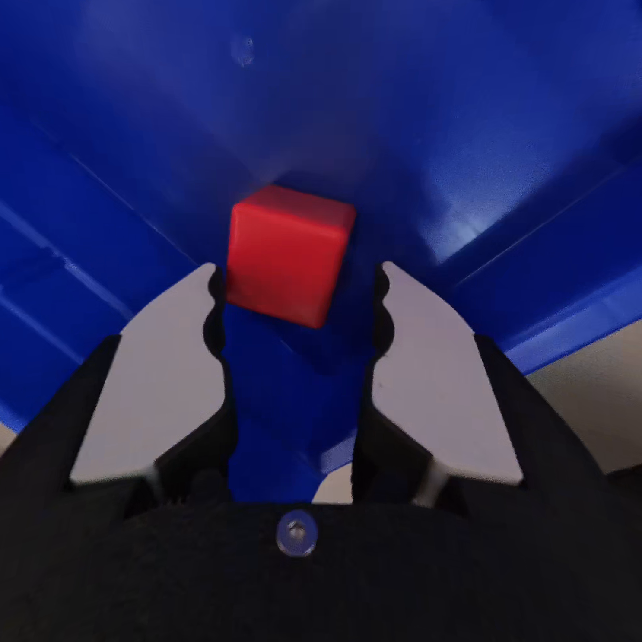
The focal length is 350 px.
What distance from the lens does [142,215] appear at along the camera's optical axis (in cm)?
17.0

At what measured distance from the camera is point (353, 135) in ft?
0.44

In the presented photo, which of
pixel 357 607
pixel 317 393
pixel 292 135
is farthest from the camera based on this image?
pixel 317 393

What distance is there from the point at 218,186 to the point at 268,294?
0.210 feet

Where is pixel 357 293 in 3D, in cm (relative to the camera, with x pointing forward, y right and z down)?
(17.2, 1.7, -1.4)

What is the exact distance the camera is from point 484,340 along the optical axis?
0.09 metres

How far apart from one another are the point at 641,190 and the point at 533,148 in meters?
0.04

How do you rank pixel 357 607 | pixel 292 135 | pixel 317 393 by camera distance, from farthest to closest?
pixel 317 393
pixel 292 135
pixel 357 607

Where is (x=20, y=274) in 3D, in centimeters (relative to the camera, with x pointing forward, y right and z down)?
(11.8, -10.8, -1.7)

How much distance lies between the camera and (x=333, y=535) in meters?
0.05

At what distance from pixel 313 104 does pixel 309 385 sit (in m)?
0.13

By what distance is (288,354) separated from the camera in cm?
19.2

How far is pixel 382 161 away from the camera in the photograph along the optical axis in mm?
138

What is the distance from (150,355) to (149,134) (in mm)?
120

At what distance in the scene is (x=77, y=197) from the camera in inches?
5.86

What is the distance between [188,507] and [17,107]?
8.04 inches

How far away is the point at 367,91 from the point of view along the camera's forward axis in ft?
0.41

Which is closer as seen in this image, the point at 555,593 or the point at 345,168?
the point at 555,593

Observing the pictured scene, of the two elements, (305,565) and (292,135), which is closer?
(305,565)

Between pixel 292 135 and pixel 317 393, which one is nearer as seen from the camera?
pixel 292 135

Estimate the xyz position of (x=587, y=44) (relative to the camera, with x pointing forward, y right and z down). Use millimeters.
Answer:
(109, 85, -89)

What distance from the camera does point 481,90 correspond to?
0.394 feet

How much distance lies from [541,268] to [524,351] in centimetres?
3.3
